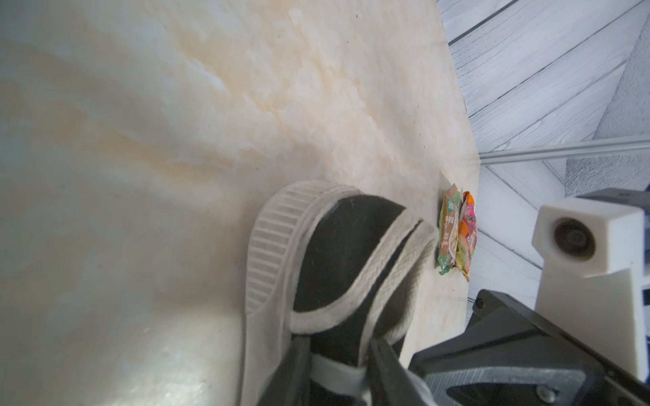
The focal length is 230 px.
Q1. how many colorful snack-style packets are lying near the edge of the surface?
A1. two packets

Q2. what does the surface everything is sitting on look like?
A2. it's a smooth, shiny cream surface with tan marble-like patches.

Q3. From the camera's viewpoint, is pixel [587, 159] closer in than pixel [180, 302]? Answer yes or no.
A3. No.

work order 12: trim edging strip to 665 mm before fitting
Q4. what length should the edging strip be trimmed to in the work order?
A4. 665 mm

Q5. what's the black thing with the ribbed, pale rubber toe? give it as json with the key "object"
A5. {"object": "shoe"}

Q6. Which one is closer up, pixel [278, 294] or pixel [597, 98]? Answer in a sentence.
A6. Between pixel [278, 294] and pixel [597, 98], the one that comes first in depth is pixel [278, 294].

